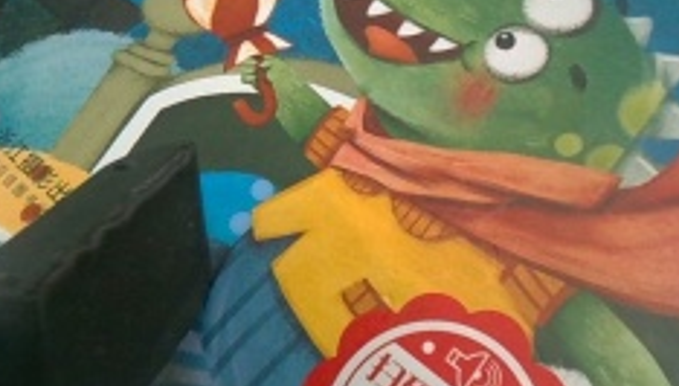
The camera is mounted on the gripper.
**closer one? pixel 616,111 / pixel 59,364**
Pretty sure it's pixel 59,364.

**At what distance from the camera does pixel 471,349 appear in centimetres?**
8.1 cm.

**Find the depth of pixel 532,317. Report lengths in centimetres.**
Approximately 8.1 cm.

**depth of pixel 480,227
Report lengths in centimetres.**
8.7 cm or so.

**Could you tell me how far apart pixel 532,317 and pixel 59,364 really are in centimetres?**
5.3 cm or so.

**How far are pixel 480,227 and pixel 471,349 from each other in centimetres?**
roughly 1.6 cm

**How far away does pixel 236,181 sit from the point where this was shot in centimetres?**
It's roughly 9.8 cm from the lens.

